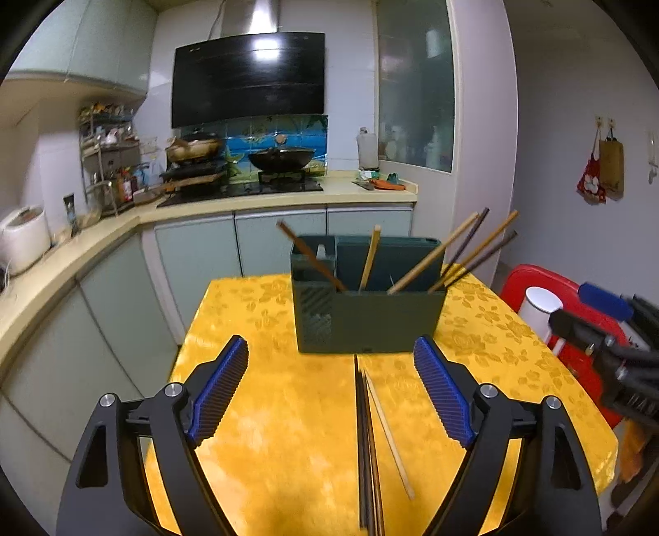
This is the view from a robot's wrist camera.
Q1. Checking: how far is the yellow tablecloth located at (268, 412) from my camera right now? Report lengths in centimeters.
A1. Depth: 27.9 cm.

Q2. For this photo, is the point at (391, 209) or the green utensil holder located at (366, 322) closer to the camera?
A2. I'd say the green utensil holder located at (366, 322).

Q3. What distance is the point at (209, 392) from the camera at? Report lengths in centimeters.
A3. Roughly 7.4 cm.

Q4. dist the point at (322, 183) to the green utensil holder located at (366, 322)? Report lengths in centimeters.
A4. About 100.0 cm.

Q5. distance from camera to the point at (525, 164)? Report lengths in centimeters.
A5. I'd estimate 153.5 cm.

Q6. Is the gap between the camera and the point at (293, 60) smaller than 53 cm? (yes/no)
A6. no

